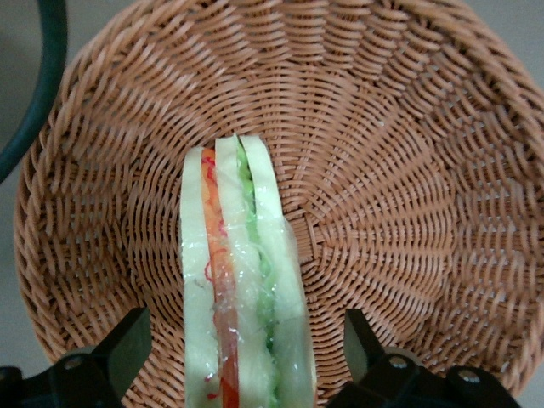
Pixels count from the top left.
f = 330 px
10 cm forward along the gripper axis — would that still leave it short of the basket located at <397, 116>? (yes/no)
no

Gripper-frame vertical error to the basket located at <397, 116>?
up 10.1 cm

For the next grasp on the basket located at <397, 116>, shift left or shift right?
right

